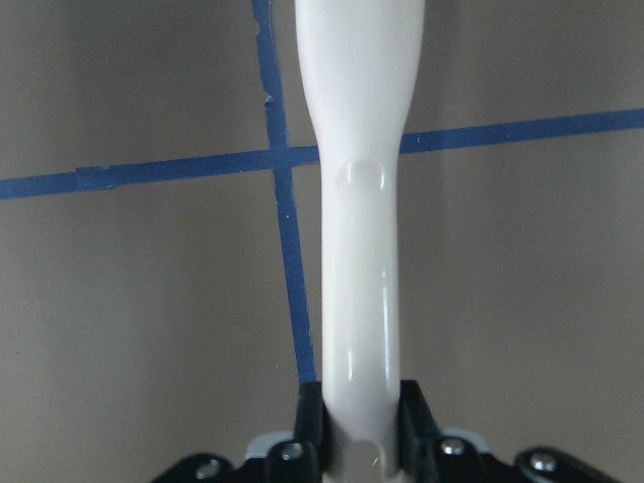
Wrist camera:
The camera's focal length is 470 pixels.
Out of the spot at (209, 102) and the spot at (379, 426), the one further from the camera is the spot at (209, 102).
The spot at (419, 217) appears at a camera distance of 24.6 cm.
Looking through the camera, the spot at (520, 62) is about 23.5 cm away.
The depth of the spot at (626, 442) exceeds that of the spot at (49, 116) by 5.1 cm.
The camera is separated from the spot at (31, 44) by 22.0 cm.
The Euclidean distance from the spot at (49, 116) to the spot at (520, 62) measures 23.6 cm.
